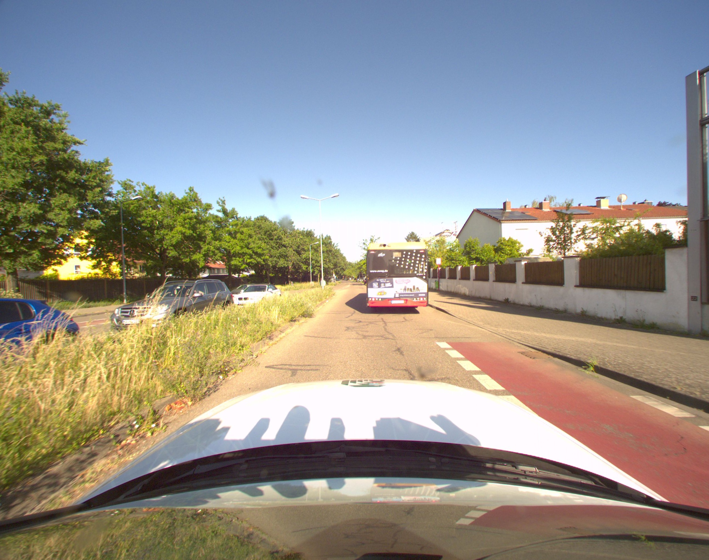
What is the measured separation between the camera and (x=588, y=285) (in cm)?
860

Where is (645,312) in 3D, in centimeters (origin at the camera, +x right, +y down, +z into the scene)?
(731, 87, 677)

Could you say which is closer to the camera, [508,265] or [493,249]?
[508,265]

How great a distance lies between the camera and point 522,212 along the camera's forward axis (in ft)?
82.2

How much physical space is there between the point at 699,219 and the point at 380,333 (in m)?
7.32

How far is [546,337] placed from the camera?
647 cm

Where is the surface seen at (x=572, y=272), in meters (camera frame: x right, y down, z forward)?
(7.31, -0.19, 9.10)

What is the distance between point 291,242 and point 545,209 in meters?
46.6

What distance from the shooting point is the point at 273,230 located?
5033 centimetres

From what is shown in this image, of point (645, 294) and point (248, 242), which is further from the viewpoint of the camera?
point (248, 242)

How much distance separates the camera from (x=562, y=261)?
972 cm

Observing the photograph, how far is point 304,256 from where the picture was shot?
56.8m

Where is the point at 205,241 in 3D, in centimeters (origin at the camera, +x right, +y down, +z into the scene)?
(-1572, -374, 2714)

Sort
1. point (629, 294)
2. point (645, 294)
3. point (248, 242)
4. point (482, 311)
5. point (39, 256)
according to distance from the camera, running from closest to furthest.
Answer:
point (645, 294)
point (629, 294)
point (482, 311)
point (39, 256)
point (248, 242)

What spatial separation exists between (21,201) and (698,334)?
87.7ft

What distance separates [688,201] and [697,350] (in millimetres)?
3305

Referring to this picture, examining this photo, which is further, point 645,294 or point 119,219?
point 119,219

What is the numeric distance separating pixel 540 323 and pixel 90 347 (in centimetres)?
1017

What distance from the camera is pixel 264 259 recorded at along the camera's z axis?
1666 inches

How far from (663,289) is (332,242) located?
5164 centimetres

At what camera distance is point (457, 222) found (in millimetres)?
52797

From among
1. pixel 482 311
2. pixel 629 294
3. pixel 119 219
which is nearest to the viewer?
pixel 629 294

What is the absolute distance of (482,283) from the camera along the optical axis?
15959mm
